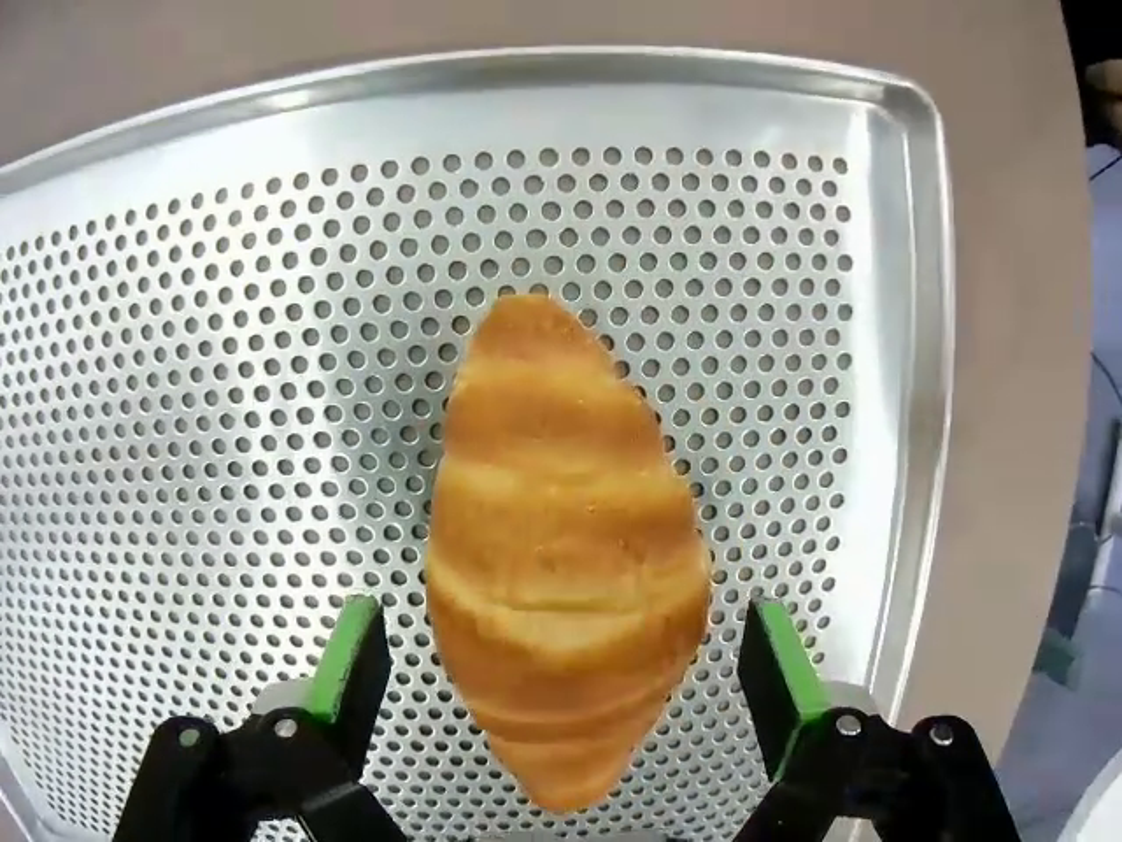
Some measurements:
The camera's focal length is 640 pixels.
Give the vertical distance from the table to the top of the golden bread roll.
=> 54 millimeters
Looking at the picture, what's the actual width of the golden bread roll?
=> 64 millimeters
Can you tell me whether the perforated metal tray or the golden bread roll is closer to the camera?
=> The golden bread roll
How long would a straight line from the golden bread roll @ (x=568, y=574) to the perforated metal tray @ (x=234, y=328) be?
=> 113 millimeters
